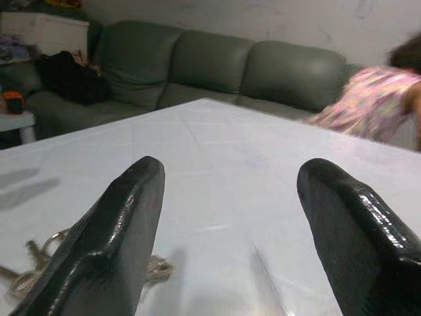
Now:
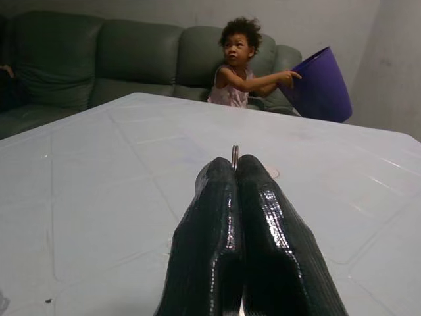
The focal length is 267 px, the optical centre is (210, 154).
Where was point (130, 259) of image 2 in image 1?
[195, 236]
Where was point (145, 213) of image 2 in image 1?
[208, 202]
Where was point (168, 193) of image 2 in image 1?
[229, 189]
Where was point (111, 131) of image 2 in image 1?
[182, 130]
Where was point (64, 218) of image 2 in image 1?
hidden
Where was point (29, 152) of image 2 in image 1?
[117, 138]
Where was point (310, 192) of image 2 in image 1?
hidden
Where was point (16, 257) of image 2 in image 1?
hidden
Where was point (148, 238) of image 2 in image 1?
[210, 223]
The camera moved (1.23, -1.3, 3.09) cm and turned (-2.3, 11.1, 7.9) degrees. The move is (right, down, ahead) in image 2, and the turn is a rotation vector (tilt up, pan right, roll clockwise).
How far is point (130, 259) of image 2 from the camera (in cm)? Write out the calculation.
In image 1: (195, 236)
Lens distortion: small
Without the rotation = (195, 236) rotated by (2.3, -11.1, -7.9) degrees = (154, 231)
Parallax in y = 231 - 259 = -28 px
Pixels from centre = 231 - 154 = 77 px
Depth = (focal length * move down - pixels from centre * move ahead) / parallax = (267 * (-1.3) - 77 * 3.09) / (-28) = (-347.1 - 237.93) / (-28) = -585.03 / (-28) = 20.9 cm
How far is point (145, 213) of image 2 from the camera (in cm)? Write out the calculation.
In image 1: (208, 202)
Lens distortion: small
Without the rotation = (208, 202) rotated by (2.3, -11.1, -7.9) degrees = (162, 195)
Parallax in y = 195 - 213 = -18 px
Pixels from centre = 195 - 154 = 41 px
Depth = (focal length * move down - pixels from centre * move ahead) / parallax = (267 * (-1.3) - 41 * 3.09) / (-18) = (-347.1 - 126.69) / (-18) = -473.79 / (-18) = 26.3 cm
